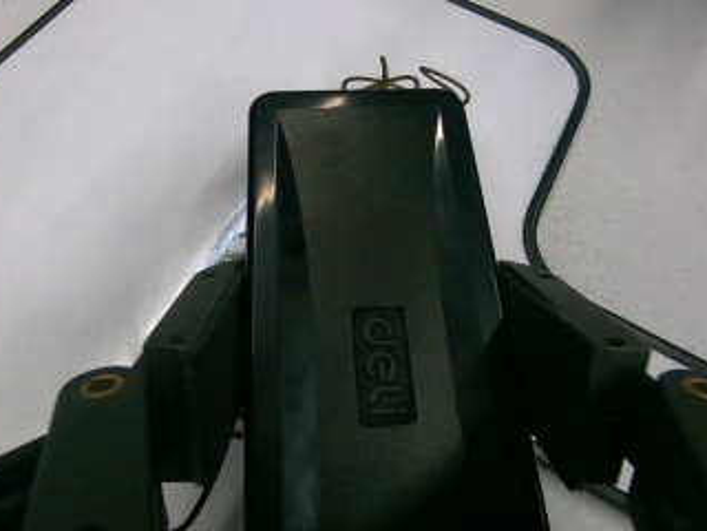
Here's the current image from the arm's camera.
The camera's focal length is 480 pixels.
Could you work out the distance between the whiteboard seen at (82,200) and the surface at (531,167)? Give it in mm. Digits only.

126

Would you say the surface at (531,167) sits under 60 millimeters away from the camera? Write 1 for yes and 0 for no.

0

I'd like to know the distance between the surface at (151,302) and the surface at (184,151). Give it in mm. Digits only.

45

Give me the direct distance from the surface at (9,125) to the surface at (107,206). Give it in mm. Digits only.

42

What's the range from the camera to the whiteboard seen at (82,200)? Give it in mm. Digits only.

126

